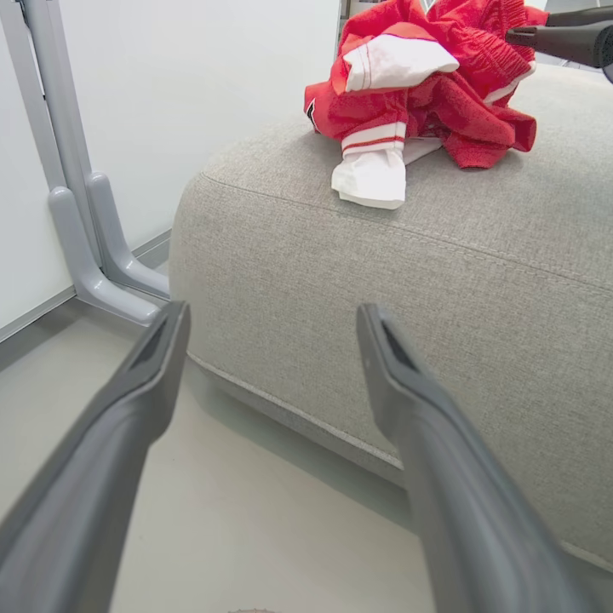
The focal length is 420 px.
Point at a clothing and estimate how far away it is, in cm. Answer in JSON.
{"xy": [428, 69], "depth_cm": 27.7}
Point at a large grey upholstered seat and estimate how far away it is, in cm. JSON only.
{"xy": [584, 271], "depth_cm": 27.3}
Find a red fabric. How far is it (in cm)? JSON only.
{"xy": [443, 109], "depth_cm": 32.5}
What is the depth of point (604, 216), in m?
0.293
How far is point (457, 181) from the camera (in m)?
0.335
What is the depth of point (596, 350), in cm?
26.5
